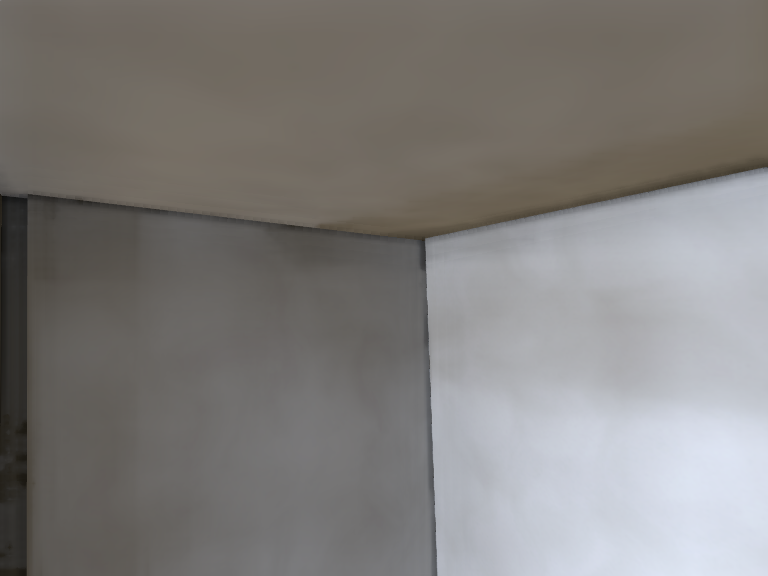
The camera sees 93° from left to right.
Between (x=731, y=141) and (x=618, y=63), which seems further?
(x=731, y=141)

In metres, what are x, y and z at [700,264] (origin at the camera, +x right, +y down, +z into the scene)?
(1.014, -0.075, 1.160)

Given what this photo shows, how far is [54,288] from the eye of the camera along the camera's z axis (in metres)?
1.101

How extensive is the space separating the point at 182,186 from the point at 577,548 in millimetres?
1948

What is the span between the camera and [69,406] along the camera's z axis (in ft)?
3.642

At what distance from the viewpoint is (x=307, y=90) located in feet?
1.962

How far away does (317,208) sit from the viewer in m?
1.346

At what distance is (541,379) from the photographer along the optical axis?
61.43 inches

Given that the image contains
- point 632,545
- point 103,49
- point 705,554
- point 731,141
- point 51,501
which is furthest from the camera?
point 632,545

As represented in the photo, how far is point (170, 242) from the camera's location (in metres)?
1.307

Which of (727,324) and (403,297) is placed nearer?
(727,324)

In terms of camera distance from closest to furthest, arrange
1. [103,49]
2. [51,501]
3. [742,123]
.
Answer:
1. [103,49]
2. [742,123]
3. [51,501]

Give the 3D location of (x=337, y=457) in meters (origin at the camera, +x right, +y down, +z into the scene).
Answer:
(-0.220, 0.800, 1.709)

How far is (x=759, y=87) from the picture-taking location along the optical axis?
0.633m

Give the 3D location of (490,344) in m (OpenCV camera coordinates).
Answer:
(0.516, 0.274, 1.754)

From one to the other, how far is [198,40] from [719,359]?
154.3 centimetres

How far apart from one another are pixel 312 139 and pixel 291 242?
2.887ft

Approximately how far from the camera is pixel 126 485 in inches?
46.88

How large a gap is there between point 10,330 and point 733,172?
2.215 metres

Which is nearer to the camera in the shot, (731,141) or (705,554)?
(731,141)

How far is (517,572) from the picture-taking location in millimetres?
1648

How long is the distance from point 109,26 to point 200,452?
1.330 m

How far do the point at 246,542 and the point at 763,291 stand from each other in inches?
77.05
